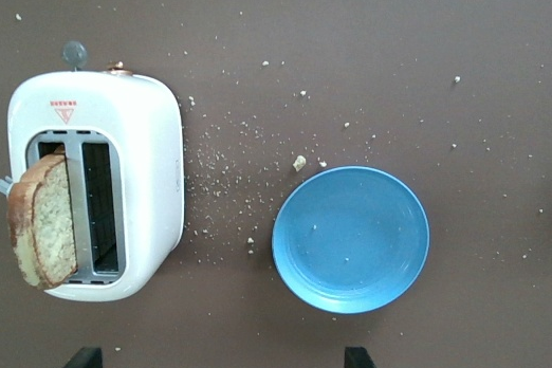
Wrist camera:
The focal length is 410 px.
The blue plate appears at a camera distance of 21.1 inches.
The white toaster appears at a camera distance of 15.1 inches.
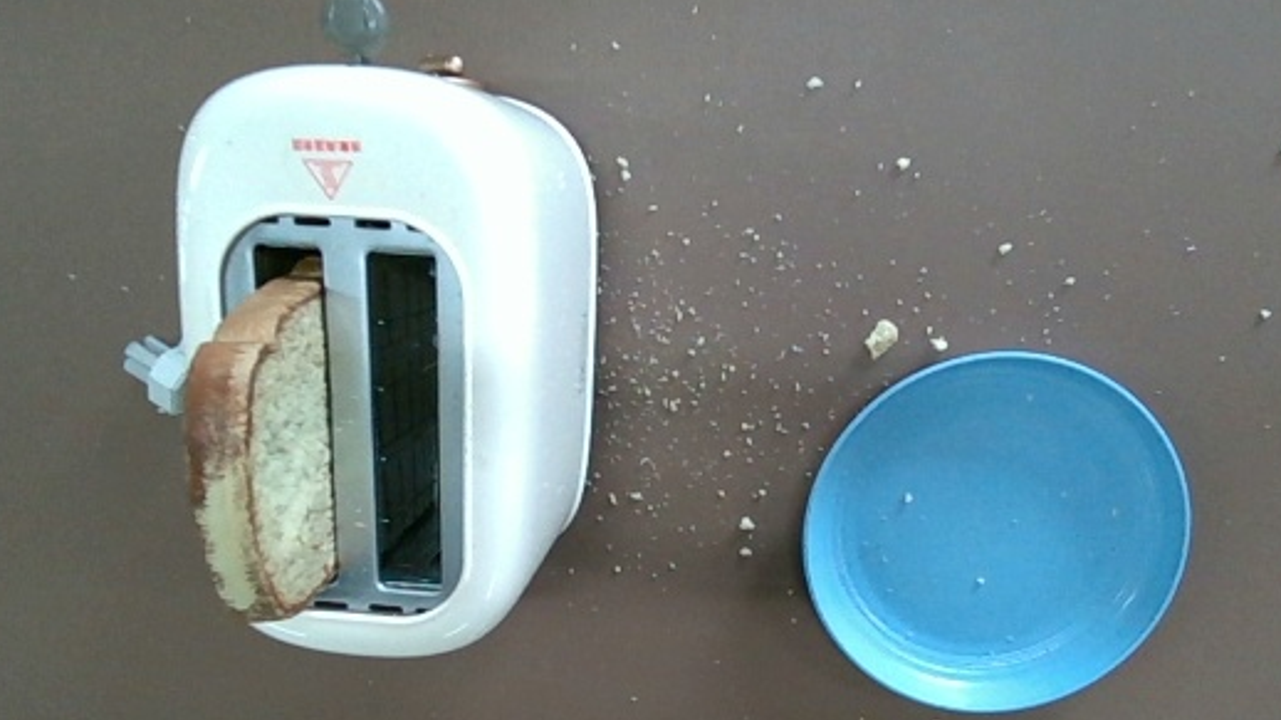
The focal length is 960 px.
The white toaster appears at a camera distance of 13.2 inches.
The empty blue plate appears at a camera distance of 20.1 inches.
